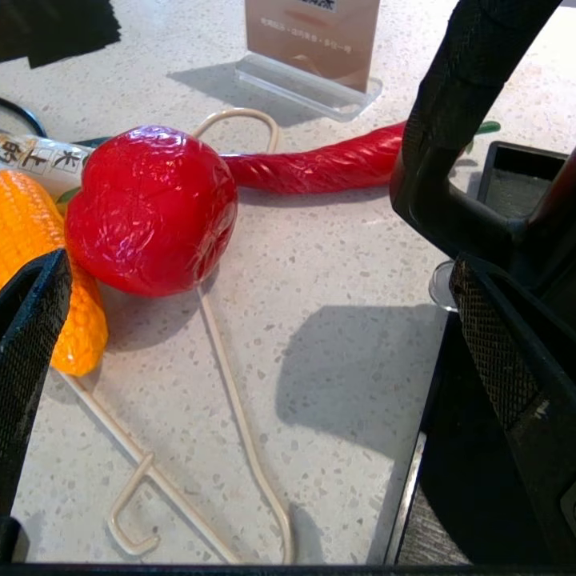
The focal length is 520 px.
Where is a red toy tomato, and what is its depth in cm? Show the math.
Location: (152, 209)
Opposite edges: (119, 289), (187, 134)
Size in pixels = sqrt((187 - 119)**2 + (289 - 134)**2) = 169 px
Real size ~ 7.3 cm
Distance from the camera = focal length * real size / size in pixels = 520 * 7.3 / 169 = 22.5 cm
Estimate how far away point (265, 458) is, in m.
0.218
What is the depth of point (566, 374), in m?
0.091
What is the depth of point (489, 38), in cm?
13.5
